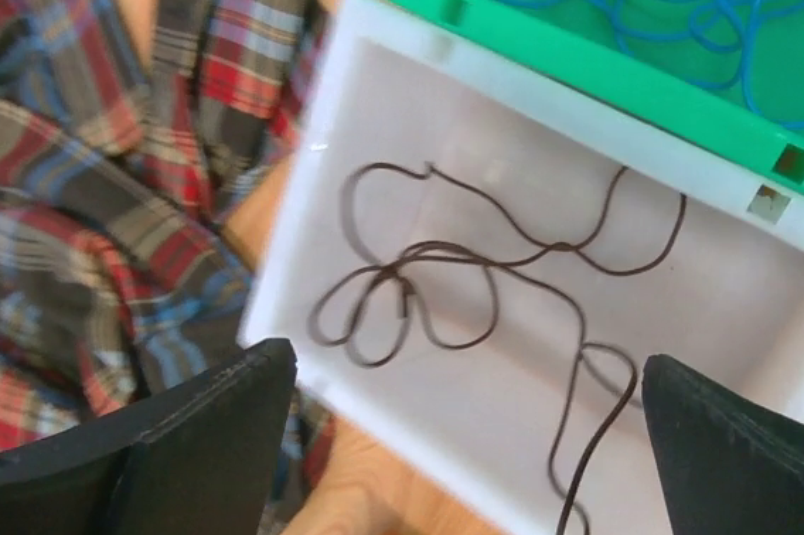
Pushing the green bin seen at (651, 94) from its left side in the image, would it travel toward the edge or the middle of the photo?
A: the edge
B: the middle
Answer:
A
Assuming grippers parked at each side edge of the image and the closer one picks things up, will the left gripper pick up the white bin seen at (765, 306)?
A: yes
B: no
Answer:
B
